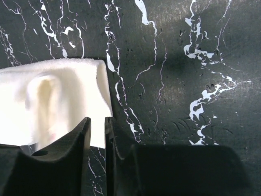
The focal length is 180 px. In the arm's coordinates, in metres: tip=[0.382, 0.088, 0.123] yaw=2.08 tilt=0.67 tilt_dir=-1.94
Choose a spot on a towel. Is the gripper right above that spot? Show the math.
Towel: pixel (15, 102)
Going straight down, the gripper lands at: (134, 86)
Offset right in the image ≈ -0.218 m
Offset up in the image ≈ -0.057 m
Image right, in the arm's axes = (cos(yaw), sin(yaw)) = (cos(2.08), sin(2.08)) = (-0.487, 0.873)
Image up, in the arm's axes = (-sin(yaw), cos(yaw)) = (-0.873, -0.487)
Move = offset right * image right + offset up * image up = -0.218 * (-0.487, 0.873) + (-0.057) * (-0.873, -0.487) = (0.156, -0.163) m
Target = tip + move = (0.382, 0.088) + (0.156, -0.163) = (0.538, -0.075) m
Length of the move = sqrt(0.156^2 + (-0.163)^2) = 0.226 m
Lined up (within 0.02 m)? 0.226 >= 0.02, so no
